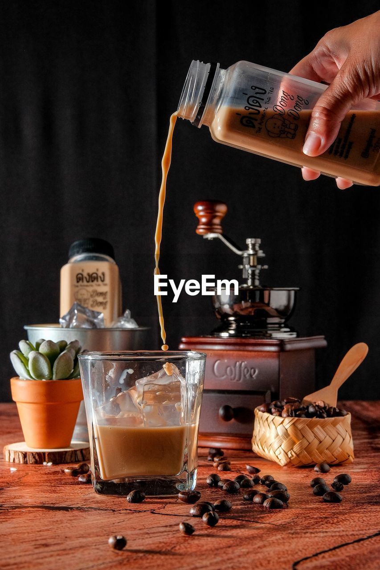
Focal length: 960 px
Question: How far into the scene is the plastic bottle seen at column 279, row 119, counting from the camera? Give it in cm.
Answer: The plastic bottle seen at column 279, row 119 has a depth from the camera of 63.6 centimeters.

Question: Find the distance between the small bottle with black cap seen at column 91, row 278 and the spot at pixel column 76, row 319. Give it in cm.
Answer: The real-world distance between the small bottle with black cap seen at column 91, row 278 and the spot at pixel column 76, row 319 is approximately 5.5 centimeters.

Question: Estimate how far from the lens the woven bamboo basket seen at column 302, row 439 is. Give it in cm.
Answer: The distance between the lens and the woven bamboo basket seen at column 302, row 439 is 68.8 centimeters.

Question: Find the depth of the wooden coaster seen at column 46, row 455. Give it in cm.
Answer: From the viewpoint of this photo, the wooden coaster seen at column 46, row 455 is 71.0 centimeters away.

